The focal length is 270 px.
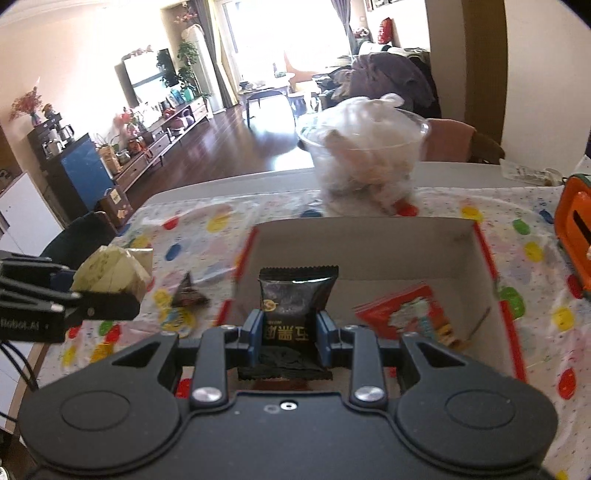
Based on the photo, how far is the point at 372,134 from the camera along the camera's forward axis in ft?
1.247

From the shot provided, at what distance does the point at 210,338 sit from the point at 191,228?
523mm

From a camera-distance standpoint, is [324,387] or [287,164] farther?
[287,164]

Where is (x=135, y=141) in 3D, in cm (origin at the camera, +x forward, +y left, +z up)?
(258.1, 174.8, 124.4)

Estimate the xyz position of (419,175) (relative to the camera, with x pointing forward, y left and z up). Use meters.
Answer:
(0.552, -0.288, 0.172)

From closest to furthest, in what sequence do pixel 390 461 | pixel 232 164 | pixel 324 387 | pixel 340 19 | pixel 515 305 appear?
pixel 390 461 < pixel 324 387 < pixel 515 305 < pixel 232 164 < pixel 340 19

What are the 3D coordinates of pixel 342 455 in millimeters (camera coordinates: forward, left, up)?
(39, -10, -37)

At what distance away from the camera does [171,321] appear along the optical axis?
0.388 m

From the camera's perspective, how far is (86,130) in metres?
2.092

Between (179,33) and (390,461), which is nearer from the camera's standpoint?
(390,461)

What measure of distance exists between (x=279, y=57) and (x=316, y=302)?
15.784 feet

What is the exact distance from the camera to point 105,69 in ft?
7.067

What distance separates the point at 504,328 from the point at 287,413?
0.239 meters

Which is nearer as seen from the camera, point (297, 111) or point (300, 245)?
point (300, 245)

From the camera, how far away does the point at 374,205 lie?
0.487 metres

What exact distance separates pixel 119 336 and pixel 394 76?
195.0 centimetres

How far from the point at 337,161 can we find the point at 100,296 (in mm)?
383

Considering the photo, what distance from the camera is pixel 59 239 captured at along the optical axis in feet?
2.110

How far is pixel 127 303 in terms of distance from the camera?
0.151m

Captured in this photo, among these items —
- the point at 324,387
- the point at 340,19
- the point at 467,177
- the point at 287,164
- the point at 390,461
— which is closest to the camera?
the point at 390,461

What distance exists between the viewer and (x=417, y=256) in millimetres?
336

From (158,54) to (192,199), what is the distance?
4.045 m

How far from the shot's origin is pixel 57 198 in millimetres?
1826
